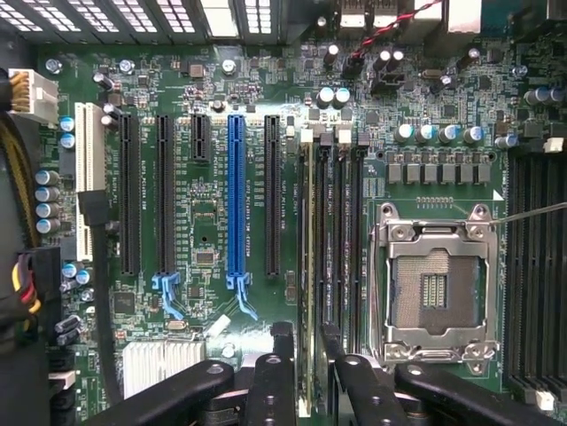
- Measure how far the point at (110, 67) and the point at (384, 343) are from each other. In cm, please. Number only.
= 23.0
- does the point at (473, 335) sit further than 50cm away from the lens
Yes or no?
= No.
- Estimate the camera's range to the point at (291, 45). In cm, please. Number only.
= 20.4
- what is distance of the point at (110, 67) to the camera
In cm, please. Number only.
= 20.2
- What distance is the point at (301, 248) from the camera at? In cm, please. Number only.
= 20.6
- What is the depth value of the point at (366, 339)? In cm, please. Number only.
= 20.8
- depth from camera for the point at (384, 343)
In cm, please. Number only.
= 20.6
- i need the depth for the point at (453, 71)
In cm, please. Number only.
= 20.6
